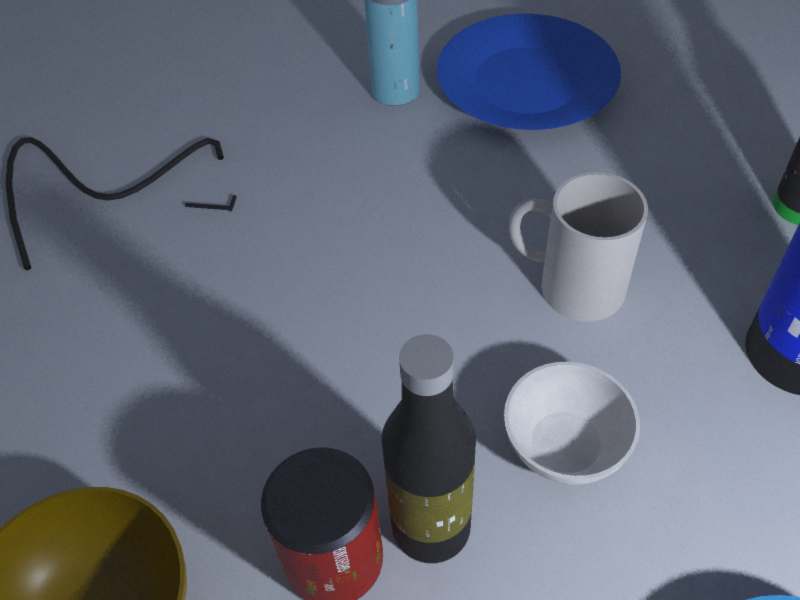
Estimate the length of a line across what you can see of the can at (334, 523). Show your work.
Physical size: about 6.9 cm
Edges: (269, 533), (377, 517)
Size in pixels = sqrt((377 - 269)^2 + (533 - 517)^2) = 109 px
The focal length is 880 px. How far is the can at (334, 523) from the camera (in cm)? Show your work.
Distance = focal length * physical size / size in pixels = 880 * 6.9 / 109 = 55.7 cm
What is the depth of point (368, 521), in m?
0.558
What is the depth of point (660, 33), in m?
1.018
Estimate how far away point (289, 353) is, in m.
0.766
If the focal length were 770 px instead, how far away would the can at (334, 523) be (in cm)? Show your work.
Distance = focal length * physical size / size in pixels = 770 * 6.9 / 109 = 48.7 cm
